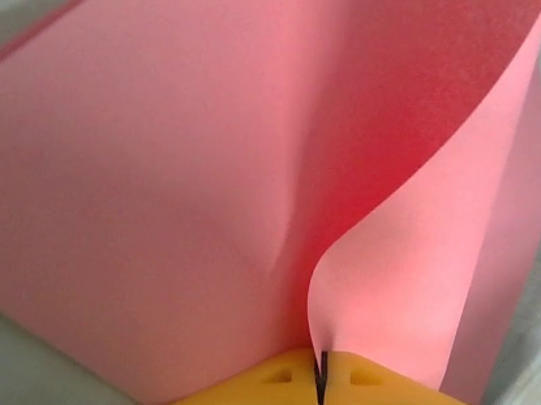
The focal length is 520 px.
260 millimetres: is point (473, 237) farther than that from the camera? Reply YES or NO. NO
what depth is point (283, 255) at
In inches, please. It's 3.1 inches away.
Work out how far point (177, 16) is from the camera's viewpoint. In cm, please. Its depth is about 5.5 centimetres.
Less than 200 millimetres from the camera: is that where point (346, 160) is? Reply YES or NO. YES
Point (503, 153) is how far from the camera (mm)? It's about 118 millimetres away.
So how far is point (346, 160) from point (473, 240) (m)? approx 0.056 metres
